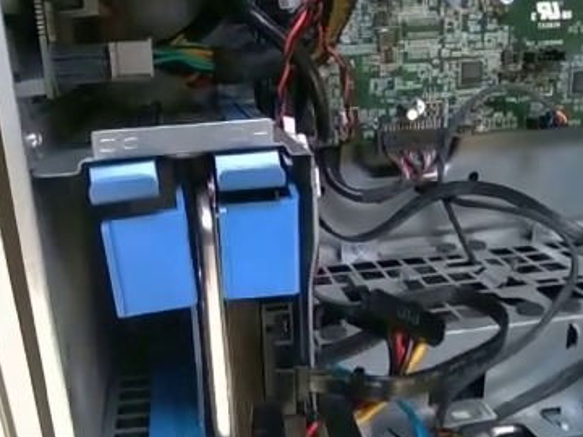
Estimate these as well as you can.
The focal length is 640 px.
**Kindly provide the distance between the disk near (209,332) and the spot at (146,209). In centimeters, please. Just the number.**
4.2

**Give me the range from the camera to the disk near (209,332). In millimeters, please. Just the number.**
180

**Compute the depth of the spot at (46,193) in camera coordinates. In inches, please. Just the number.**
5.9

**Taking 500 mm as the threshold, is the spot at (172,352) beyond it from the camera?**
Nope

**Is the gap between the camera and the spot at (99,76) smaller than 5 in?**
Nope

